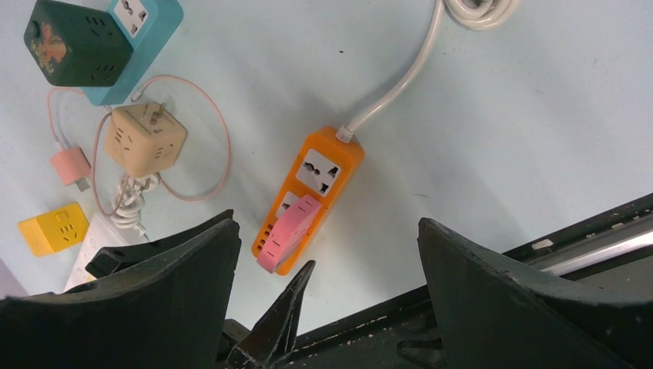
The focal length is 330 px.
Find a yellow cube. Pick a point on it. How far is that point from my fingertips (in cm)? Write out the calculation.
Where the fingertips would meet: pixel (328, 224), depth ≈ 14.9 cm
Yellow cube: pixel (55, 230), depth ≈ 47.7 cm
Forward = object depth − fingertip depth = 47.7 − 14.9 = 32.8 cm
Right of the fingertips ≈ -39.8 cm
Down from the fingertips ≈ 4.8 cm
Distance = √(forward² + right² + down²) = √(32.8² + (-39.8)² + 4.8²) = 51.8 cm
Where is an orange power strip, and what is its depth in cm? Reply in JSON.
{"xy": [329, 159], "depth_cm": 28.4}
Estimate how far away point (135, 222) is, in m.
0.452
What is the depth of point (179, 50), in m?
0.345
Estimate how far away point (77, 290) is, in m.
0.071
